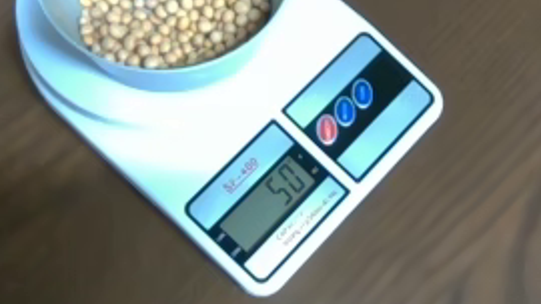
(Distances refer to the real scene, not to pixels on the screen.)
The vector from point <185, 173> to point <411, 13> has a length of 0.173 metres.
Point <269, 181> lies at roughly 0.336 metres from the camera.
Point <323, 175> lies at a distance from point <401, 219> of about 0.051 metres.
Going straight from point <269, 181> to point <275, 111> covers 0.038 metres.
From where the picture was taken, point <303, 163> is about 0.341 metres away.
